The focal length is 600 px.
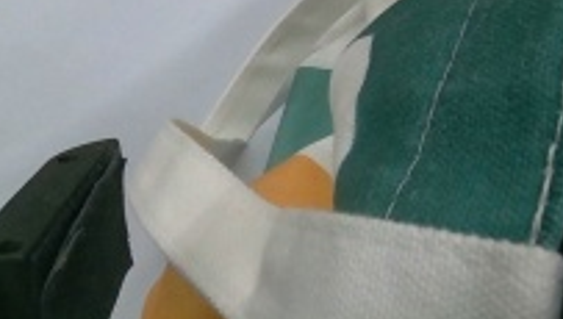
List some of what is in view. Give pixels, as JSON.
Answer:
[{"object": "folded cream strap", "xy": [361, 309]}]

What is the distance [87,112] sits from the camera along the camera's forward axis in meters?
0.284

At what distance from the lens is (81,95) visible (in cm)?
28.8

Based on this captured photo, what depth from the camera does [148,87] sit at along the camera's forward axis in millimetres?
292

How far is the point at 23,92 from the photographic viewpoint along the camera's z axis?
28.7 centimetres

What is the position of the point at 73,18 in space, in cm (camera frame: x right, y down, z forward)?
(-11.0, -7.4, 30.9)

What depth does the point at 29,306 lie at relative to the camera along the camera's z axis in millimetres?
67

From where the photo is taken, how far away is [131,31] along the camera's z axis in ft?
1.009

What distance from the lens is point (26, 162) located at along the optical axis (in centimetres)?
27.0

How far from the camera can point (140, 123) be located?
282 millimetres

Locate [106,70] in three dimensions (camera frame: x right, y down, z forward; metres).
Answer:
(-0.087, -0.044, 0.295)
